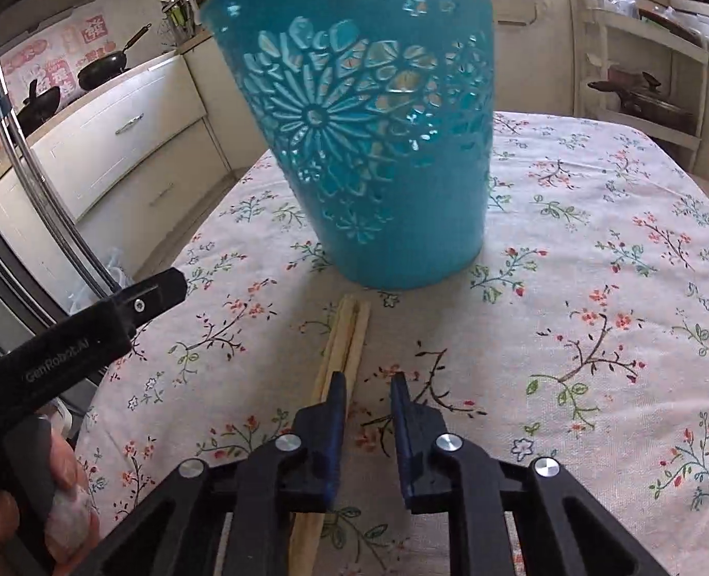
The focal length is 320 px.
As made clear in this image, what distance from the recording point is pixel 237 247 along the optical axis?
0.23 m

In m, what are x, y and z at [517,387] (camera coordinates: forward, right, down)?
(0.113, 0.066, 0.040)

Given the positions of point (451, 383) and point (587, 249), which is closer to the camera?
point (451, 383)

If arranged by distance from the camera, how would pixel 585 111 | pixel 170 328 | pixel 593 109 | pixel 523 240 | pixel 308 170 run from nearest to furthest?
pixel 308 170, pixel 523 240, pixel 170 328, pixel 593 109, pixel 585 111

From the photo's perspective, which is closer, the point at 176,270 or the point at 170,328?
the point at 176,270

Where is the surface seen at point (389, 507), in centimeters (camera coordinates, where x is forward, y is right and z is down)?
(9.4, 1.2, 7.9)

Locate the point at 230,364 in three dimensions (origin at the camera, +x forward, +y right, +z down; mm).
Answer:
(157, -67, 40)

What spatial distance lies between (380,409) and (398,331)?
1.56 inches

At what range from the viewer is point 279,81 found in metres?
0.09

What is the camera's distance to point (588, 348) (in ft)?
0.37

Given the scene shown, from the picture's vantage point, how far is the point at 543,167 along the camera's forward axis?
0.22 m

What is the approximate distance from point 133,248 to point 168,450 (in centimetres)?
117.2

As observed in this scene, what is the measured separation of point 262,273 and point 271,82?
0.427 feet

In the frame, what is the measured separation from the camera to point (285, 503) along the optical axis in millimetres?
60

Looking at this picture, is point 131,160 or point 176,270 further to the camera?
point 131,160

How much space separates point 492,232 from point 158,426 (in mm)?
225

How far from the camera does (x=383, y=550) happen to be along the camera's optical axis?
0.269ft

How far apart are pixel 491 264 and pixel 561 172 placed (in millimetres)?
132

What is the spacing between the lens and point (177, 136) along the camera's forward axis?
107.3 cm

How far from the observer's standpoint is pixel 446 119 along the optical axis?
0.10m

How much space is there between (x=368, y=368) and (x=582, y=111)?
1.02 m

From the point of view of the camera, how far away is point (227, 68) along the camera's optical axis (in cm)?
97.6

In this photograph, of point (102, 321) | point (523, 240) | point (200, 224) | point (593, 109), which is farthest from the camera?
point (200, 224)
